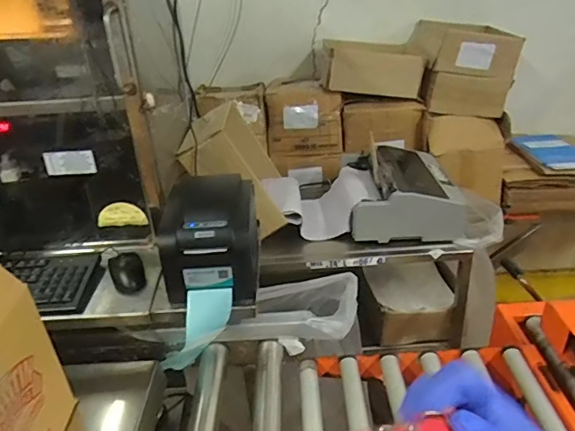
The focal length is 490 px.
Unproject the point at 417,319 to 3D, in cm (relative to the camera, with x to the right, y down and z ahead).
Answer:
(33.8, 27.0, 128.0)

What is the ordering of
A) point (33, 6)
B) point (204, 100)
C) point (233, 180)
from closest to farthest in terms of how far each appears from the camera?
point (233, 180) → point (33, 6) → point (204, 100)

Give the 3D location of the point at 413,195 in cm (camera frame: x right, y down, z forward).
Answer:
(29.2, -4.6, 113.9)

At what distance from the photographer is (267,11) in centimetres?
169.9

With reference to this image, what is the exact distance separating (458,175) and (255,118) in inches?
27.38

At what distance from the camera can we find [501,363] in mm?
861

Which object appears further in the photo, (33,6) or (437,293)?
(437,293)

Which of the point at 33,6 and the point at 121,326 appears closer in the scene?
the point at 121,326

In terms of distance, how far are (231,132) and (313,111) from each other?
34.5 cm

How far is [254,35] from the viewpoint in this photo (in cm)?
177.2

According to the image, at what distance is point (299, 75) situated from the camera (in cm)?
180.1

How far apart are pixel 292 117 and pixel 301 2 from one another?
394 millimetres

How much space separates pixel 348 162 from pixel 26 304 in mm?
994

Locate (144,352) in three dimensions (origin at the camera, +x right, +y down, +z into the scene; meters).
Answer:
(-0.268, 0.258, 0.924)

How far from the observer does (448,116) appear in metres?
1.521

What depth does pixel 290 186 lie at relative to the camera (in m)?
1.352

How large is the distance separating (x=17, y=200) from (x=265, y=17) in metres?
1.109

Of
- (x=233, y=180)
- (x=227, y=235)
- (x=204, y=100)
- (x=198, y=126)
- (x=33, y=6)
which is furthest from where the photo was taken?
(x=204, y=100)

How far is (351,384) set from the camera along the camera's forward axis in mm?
837

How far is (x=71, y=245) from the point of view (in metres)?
1.018

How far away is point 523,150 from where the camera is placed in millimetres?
1691

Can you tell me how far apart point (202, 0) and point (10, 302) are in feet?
3.004

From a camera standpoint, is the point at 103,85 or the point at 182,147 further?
the point at 182,147
